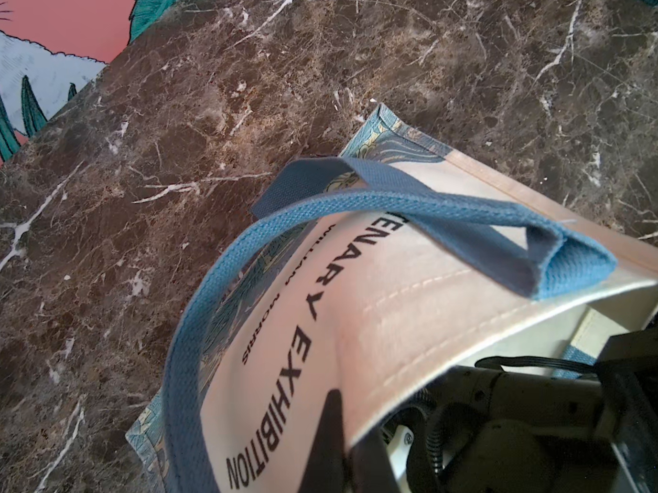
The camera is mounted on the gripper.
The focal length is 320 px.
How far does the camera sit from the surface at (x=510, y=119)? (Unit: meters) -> 0.397 m
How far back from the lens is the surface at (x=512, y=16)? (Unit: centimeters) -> 42.5 cm
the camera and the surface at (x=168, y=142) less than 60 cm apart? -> Yep
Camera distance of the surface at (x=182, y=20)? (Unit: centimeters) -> 45.5 cm
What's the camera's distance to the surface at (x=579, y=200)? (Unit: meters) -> 0.373 m
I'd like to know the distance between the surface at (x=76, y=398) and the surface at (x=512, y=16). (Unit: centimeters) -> 70.3 cm
